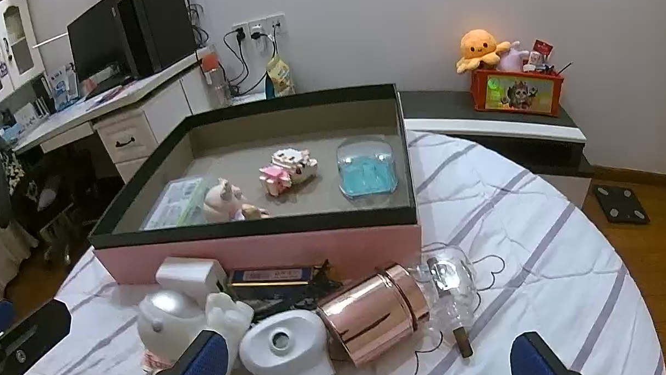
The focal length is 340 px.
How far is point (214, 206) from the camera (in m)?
0.258
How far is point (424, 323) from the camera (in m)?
0.188
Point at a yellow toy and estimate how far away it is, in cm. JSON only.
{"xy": [478, 46], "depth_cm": 97.8}
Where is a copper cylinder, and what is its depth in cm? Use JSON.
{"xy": [384, 309], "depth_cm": 17.6}
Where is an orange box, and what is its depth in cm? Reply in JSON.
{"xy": [497, 91], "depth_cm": 104.2}
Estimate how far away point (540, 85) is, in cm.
98.6
